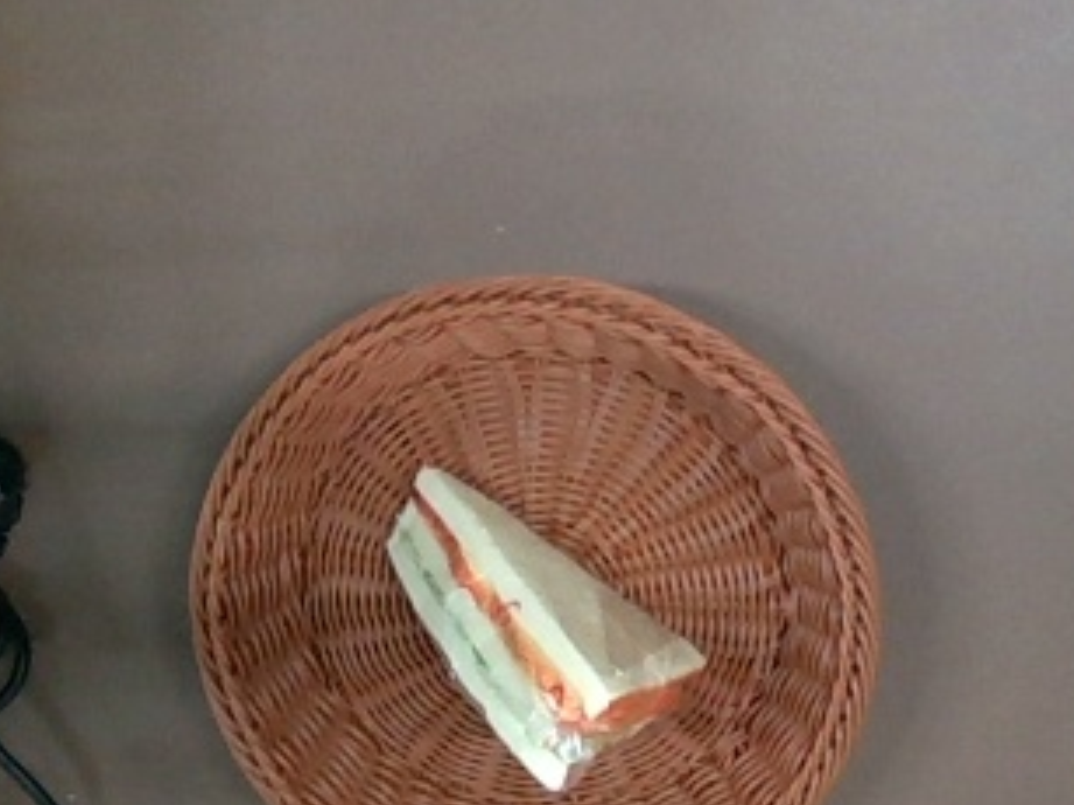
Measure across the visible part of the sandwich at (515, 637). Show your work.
Actual span ≈ 7.1 cm
Edge pixels: (472, 698), (570, 562)
Span in the image = √((570 − 472)² + (698 − 562)²) = 168 px
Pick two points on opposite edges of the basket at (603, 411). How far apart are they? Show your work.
Actual span ≈ 29.3 cm
Edge pixels: (194, 603), (876, 603)
Span in the image = 876 − 194 = 682 px
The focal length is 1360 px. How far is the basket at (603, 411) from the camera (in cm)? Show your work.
Distance from the camera = focal length × actual span ÷ span in the image = 1360 × 29.3 ÷ 682 = 58.4 cm
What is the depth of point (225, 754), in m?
0.66
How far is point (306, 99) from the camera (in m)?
0.59
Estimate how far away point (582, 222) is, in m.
0.59
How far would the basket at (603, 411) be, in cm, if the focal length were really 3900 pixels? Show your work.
Distance from the camera = focal length × actual span ÷ span in the image = 3900 × 29.3 ÷ 682 = 167.6 cm
